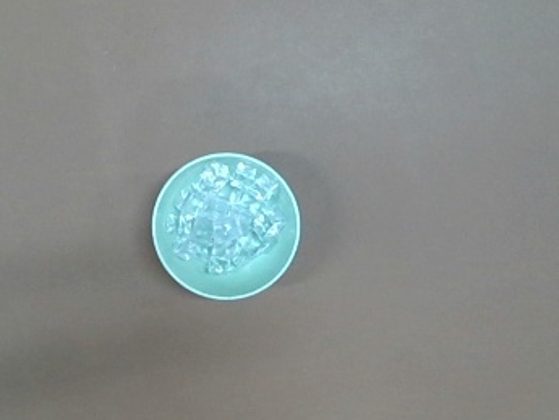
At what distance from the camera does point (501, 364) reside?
2.145 feet

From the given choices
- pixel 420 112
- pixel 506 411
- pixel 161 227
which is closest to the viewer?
pixel 161 227

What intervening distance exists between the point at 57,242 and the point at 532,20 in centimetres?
50.9

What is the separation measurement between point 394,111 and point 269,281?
205 mm

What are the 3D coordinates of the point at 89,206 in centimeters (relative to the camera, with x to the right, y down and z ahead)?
(-18.6, -0.3, 60.8)

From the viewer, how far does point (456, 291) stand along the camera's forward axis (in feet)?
2.105

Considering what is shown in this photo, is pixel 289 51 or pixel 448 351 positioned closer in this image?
pixel 289 51

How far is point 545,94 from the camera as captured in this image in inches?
24.64

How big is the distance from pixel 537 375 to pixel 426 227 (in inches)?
7.83

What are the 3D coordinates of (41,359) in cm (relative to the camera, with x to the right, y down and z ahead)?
(-24.2, 15.2, 62.0)

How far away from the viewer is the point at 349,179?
0.622 meters

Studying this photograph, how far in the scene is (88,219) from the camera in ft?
1.997

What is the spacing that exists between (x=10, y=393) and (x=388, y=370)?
38.9 centimetres

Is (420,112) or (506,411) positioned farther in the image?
(506,411)

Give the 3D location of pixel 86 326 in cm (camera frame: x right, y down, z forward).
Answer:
(-19.5, 11.8, 62.0)

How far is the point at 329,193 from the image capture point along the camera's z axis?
0.622 metres

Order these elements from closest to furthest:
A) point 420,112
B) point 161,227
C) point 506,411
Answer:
1. point 161,227
2. point 420,112
3. point 506,411

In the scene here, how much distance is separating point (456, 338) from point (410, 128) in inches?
8.61

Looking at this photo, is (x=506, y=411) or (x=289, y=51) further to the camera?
(x=506, y=411)

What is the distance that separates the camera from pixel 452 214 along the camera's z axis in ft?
2.076

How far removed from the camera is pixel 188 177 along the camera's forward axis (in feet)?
1.904

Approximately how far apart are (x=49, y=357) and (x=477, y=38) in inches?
20.75

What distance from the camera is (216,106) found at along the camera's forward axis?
0.605 metres
